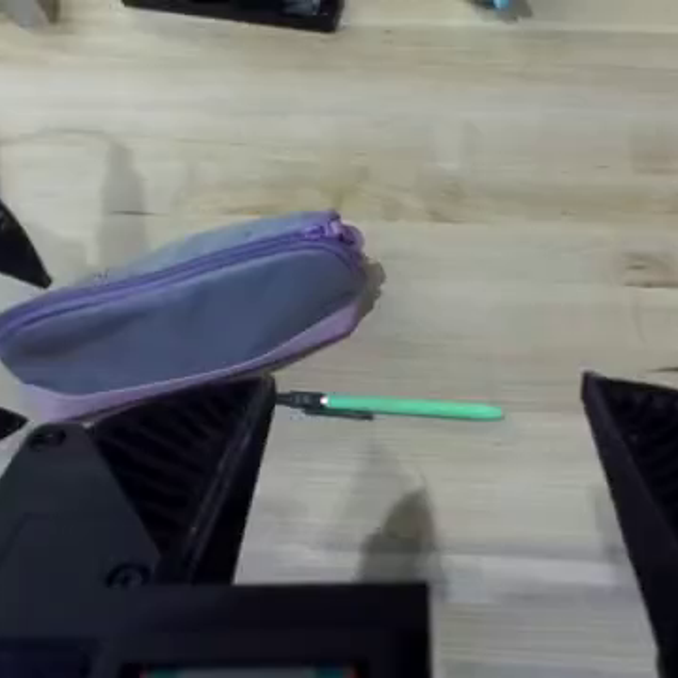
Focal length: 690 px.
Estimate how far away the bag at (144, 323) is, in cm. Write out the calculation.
True size ≈ 21.3 cm
Edges: (3, 359), (366, 268)
Size in pixels = sqrt((366 - 3)^2 + (359 - 268)^2) = 374 px
Distance = focal length * true size / size in pixels = 690 * 21.3 / 374 = 39.3 cm
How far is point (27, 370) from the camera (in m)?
0.400
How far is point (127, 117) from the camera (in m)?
0.534
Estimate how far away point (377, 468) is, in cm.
43.0
